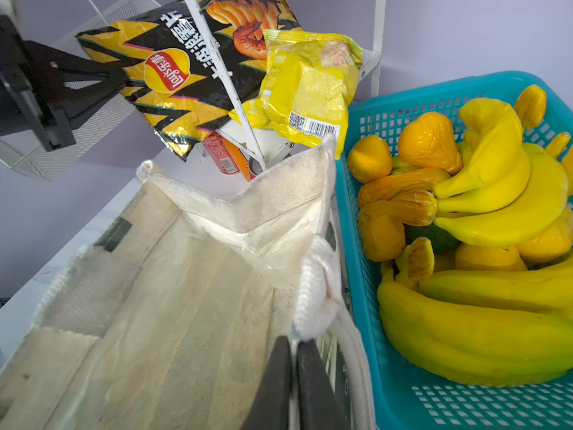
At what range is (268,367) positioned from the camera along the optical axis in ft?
0.250

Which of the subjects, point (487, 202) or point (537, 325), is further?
point (487, 202)

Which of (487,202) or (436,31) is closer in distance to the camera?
(487,202)

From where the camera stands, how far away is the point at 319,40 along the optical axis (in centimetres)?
24.0

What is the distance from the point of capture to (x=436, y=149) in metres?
0.302

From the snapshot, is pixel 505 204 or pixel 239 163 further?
pixel 239 163

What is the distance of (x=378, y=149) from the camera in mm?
322

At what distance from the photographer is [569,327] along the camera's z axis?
0.178 meters

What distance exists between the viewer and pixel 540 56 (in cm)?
29.7

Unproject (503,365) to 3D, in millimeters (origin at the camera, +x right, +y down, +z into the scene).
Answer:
(175, 113, 193)

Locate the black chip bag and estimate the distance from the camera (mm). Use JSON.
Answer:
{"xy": [175, 75], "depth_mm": 280}

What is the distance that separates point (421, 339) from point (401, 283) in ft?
0.167

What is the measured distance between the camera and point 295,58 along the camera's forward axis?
8.88 inches

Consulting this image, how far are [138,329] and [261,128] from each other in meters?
0.190

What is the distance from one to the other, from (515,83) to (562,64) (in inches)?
2.52

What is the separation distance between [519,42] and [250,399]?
49.0 centimetres

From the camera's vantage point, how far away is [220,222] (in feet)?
0.545

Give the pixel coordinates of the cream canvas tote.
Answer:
(175,297)

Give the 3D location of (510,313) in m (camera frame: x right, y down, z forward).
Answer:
(0.178, 0.073, 0.190)
